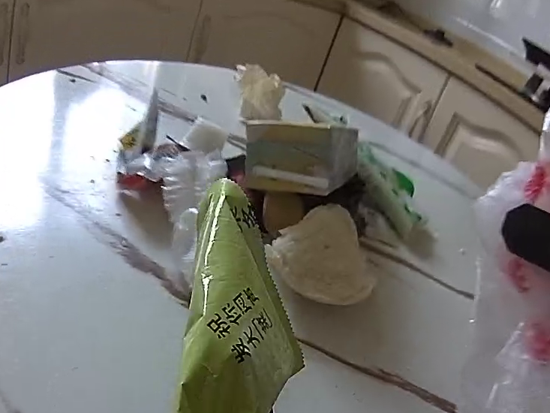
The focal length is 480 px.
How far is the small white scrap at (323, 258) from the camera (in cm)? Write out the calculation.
Real size: about 5.3 cm
Opposite edges: (298, 223), (354, 302)
Apparent size = sqrt((354 - 298)^2 + (302 - 223)^2) = 97 px
Depth = focal length * real size / apparent size = 480 * 5.3 / 97 = 26.2 cm
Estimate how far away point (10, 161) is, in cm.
29.1
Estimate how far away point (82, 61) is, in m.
0.901
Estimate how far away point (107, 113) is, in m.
0.374
